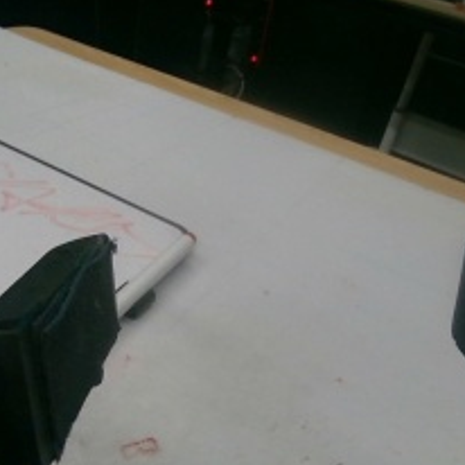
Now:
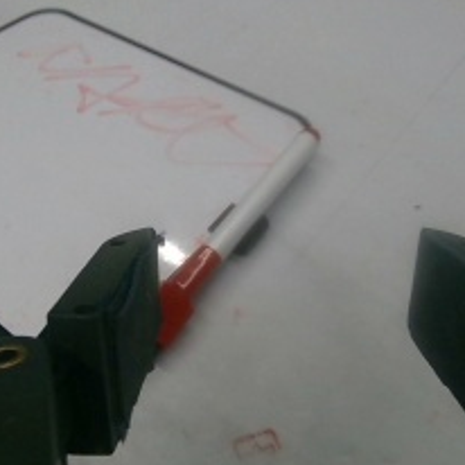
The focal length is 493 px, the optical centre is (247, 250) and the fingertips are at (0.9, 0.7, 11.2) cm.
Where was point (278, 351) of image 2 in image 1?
[160, 384]
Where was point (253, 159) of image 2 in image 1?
[144, 253]
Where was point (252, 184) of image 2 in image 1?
[142, 269]
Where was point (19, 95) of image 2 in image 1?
out of view
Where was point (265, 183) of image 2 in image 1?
[153, 267]
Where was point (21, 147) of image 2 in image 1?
out of view
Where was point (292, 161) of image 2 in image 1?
[175, 253]
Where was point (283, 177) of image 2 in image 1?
[167, 264]
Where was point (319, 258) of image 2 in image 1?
[193, 322]
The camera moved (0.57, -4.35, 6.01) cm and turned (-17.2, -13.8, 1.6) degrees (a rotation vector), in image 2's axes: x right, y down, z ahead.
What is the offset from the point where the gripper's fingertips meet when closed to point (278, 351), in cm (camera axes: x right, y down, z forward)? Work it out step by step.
In image 1: (160, 384)
Lens distortion: small
With the camera's turn undone = (160, 384) rotated by (17.2, 13.8, -1.6) degrees = (283, 232)
Parallax in y = 232 − 351 = -119 px
Pixels from centre = 232 − 250 = -18 px
Depth = (focal length × move down − pixels from centre × move ahead) / parallax = (493 × (-4.35) − (-18) × 6.01) / (-119) = (-2144.55 − (-108.18)) / (-119) = -2036.37 / (-119) = 17.1 cm
Right of the camera = (x − centre x) × depth / focal length = (278 − 247) × 17.1 / 493 = 1.1 cm
Down from the camera = (y − centre y) × depth / focal length = (351 − 250) × 17.1 / 493 = 3.5 cm
From the fingertips = (right, down, depth) − fingertips = (1.1, 3.5, 17.1) − (0.9, 0.7, 11.2) = (0.2, 2.8, 5.9) cm
Is that point where the fingertips would close? no
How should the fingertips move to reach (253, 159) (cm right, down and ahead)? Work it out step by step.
In image 1: (144, 253)
Lens distortion: small
With the camera's turn undone = (144, 253) rotated by (17.2, 13.8, -1.6) degrees = (261, 103)
Parallax in y = 103 − 159 = -56 px
Pixels from centre = 103 − 250 = -147 px
Depth = (focal length × move down − pixels from centre × move ahead) / parallax = (493 × (-4.35) − (-147) × 6.01) / (-56) = (-2144.55 − (-883.47)) / (-56) = -1261.08 / (-56) = 22.5 cm
Right of the camera = (x − centre x) × depth / focal length = (253 − 247) × 22.5 / 493 = 0.3 cm
Down from the camera = (y − centre y) × depth / focal length = (159 − 250) × 22.5 / 493 = -4.2 cm
From the fingertips = (right, down, depth) − fingertips = (0.3, -4.2, 22.5) − (0.9, 0.7, 11.2) = (-0.6, -4.9, 11.3) cm
Is that point where the fingertips would close? no
